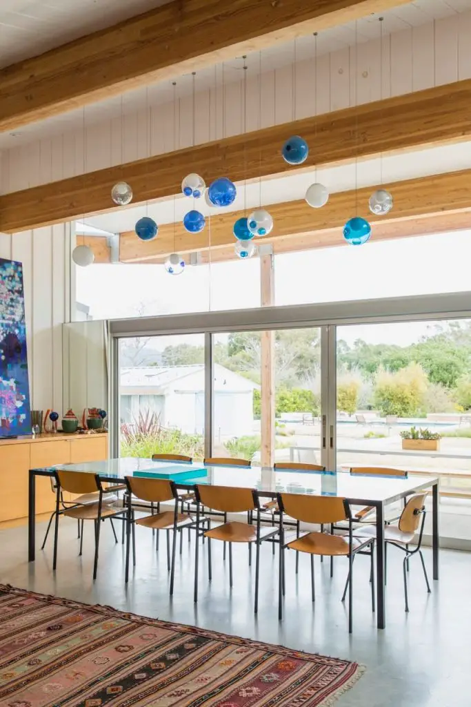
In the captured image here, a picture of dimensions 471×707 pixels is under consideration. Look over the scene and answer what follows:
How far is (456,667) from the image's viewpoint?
142 inches

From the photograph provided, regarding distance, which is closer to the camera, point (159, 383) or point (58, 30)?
point (58, 30)

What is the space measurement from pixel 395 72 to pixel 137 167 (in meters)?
2.54

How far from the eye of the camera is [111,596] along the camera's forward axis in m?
4.86

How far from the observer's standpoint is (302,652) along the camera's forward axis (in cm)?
380

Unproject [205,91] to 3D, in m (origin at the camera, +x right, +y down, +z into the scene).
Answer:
(-0.26, -2.24, 5.75)

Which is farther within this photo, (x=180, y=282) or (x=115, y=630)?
(x=180, y=282)

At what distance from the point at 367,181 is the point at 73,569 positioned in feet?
15.4

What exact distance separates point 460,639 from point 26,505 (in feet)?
16.8

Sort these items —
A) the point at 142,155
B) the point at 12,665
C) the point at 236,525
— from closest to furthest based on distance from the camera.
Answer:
the point at 12,665
the point at 236,525
the point at 142,155

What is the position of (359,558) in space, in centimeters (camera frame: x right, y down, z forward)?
(112, 186, 607)

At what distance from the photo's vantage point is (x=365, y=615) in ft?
14.6

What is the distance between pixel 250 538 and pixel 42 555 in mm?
2368

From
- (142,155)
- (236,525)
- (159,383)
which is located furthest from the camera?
(159,383)

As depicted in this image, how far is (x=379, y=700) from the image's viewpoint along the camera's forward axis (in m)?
3.23

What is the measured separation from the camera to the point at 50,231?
8781 millimetres

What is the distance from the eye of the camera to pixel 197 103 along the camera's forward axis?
582 centimetres

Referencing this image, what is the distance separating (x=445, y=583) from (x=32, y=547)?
11.4 ft

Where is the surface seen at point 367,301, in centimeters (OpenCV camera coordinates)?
(135, -53, 689)

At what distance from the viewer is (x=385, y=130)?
4883 millimetres

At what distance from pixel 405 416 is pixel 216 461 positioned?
6.45ft

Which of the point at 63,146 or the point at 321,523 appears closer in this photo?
the point at 321,523

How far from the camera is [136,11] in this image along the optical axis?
4.55 meters
